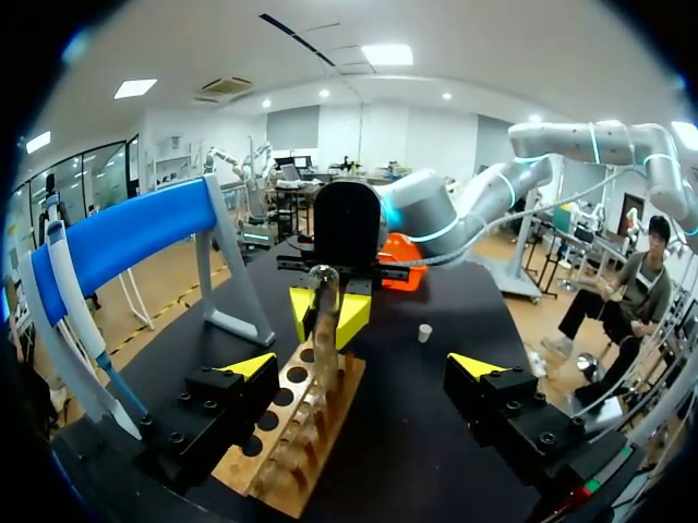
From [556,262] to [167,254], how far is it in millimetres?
4876

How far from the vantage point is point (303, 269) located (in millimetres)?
234

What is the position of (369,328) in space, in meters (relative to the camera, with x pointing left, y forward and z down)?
(-0.016, 0.410, 0.101)

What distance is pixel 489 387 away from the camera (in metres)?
0.064

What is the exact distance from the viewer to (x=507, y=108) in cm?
279.1

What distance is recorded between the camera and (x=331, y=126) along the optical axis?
4.719 metres

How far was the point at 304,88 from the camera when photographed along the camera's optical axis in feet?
10.552

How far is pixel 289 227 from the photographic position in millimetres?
2777

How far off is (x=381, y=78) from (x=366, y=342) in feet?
13.280

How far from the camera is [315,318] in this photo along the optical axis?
0.543 ft

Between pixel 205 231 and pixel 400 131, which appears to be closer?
pixel 205 231

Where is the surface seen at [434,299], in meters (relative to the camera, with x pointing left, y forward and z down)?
(-0.169, 0.506, 0.060)

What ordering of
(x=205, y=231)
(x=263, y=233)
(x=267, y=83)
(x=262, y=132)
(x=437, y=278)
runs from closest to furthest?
1. (x=205, y=231)
2. (x=437, y=278)
3. (x=263, y=233)
4. (x=267, y=83)
5. (x=262, y=132)

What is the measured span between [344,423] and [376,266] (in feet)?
0.644

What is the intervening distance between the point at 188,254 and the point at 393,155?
4339mm

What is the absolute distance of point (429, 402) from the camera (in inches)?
10.67

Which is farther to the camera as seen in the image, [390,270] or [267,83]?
[267,83]

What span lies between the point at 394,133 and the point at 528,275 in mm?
3903

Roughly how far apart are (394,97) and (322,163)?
2374 millimetres

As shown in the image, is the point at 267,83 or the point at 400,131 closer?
the point at 267,83

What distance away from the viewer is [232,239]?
0.940 feet

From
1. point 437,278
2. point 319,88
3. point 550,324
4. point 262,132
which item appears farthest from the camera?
point 262,132

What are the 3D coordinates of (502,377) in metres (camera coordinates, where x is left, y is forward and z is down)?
(-0.052, 0.067, 0.038)
